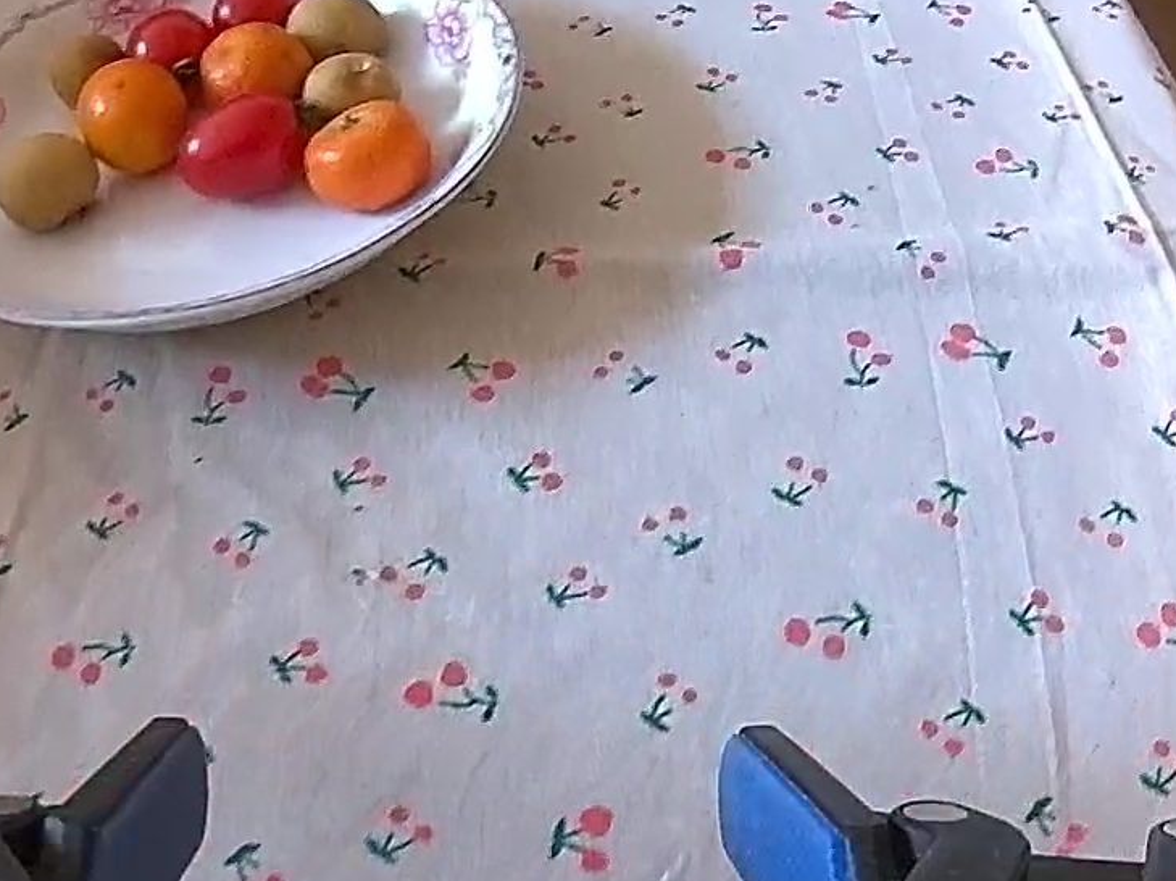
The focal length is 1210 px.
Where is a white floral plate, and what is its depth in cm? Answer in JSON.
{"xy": [157, 252], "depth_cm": 32.8}
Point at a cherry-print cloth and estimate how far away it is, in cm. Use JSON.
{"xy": [838, 376], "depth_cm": 28.7}
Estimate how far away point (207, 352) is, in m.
0.312
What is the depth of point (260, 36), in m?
0.338
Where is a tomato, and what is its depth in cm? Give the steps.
Position in the image: (247, 150)
Endpoints: (181, 146), (304, 146)
Apparent span = 304 - 181 = 123 px
Real span ≈ 3.5 cm
Depth = focal length · real span / apparent span = 1210 · 3.5 / 123 = 34.4 cm
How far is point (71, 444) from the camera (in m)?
0.298
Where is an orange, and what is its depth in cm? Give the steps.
Position in the image: (371, 158)
Endpoints: (311, 186), (423, 130)
Apparent span = √((423 - 311)² + (186 - 130)²) = 125 px
Real span ≈ 3.4 cm
Depth = focal length · real span / apparent span = 1210 · 3.4 / 125 = 32.9 cm
